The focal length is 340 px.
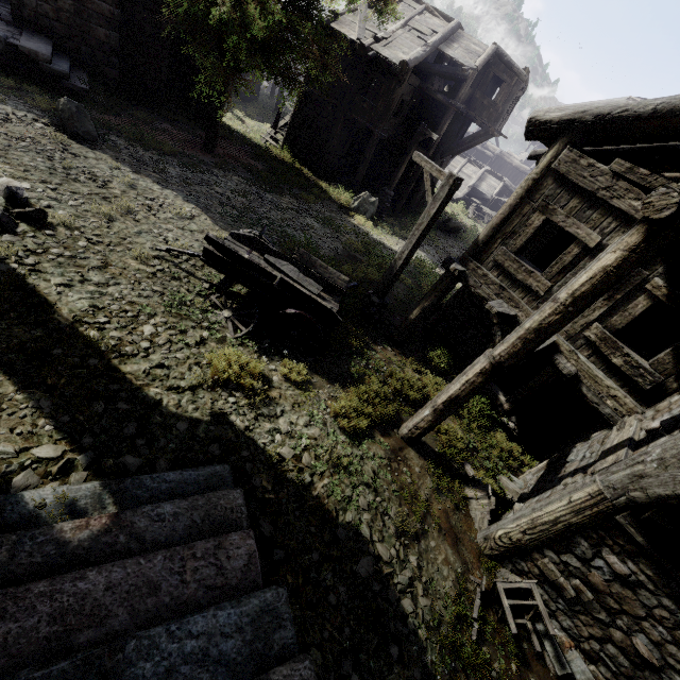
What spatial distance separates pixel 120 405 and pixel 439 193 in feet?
24.6

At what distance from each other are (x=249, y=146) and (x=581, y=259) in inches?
725

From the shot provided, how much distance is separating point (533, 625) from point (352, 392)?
14.8ft

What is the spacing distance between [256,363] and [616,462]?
5690mm

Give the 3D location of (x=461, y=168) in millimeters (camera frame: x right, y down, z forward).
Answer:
(12837, -18106, 35875)

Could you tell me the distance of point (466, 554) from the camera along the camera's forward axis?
556cm

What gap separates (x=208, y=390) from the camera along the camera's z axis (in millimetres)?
5438

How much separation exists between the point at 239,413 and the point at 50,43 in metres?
17.3

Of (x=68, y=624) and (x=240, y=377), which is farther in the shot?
(x=240, y=377)

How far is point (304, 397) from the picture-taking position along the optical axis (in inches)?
250

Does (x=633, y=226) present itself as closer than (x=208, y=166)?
Yes

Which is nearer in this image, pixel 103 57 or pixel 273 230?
pixel 273 230

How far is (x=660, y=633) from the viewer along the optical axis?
168 inches

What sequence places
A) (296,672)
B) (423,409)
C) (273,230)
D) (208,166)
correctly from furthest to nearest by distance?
(208,166), (273,230), (423,409), (296,672)

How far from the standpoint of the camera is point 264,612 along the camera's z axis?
2.75 m

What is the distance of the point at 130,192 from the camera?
9148 millimetres

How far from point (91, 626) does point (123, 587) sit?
28cm

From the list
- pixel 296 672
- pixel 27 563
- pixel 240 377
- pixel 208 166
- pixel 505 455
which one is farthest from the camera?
pixel 208 166

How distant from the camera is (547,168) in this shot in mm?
6660

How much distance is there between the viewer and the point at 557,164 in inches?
256

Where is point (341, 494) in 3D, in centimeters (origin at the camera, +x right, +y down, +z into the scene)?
(2, 236, 520)

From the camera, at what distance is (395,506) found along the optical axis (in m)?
5.56

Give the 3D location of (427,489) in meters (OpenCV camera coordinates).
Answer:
(1.60, 2.73, 6.22)
